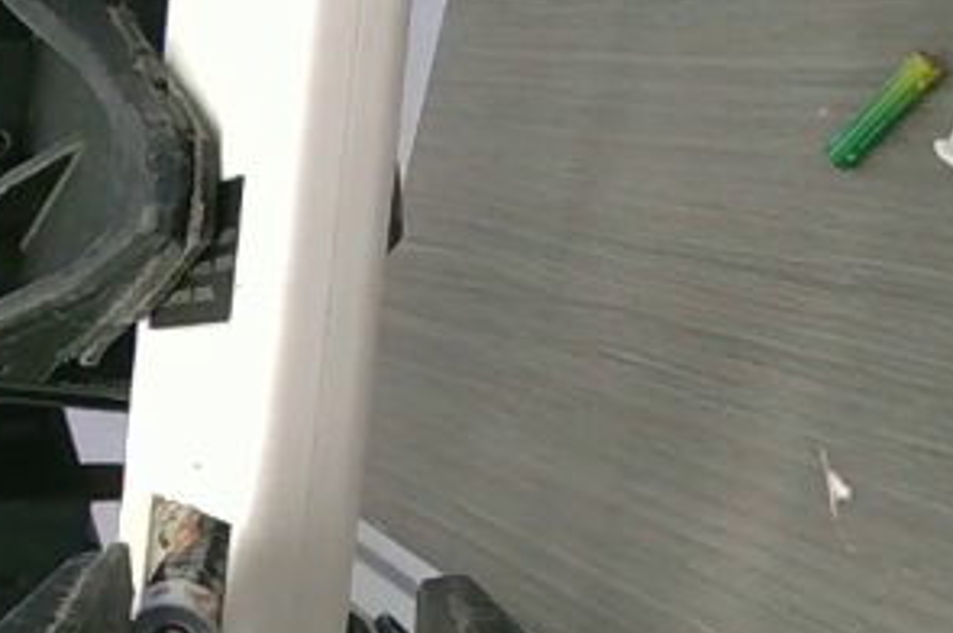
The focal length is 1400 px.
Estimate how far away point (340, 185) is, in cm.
15.6
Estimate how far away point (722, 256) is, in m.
0.501
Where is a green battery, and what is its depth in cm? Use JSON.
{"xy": [919, 69], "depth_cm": 42.3}
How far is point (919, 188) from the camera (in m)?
0.428
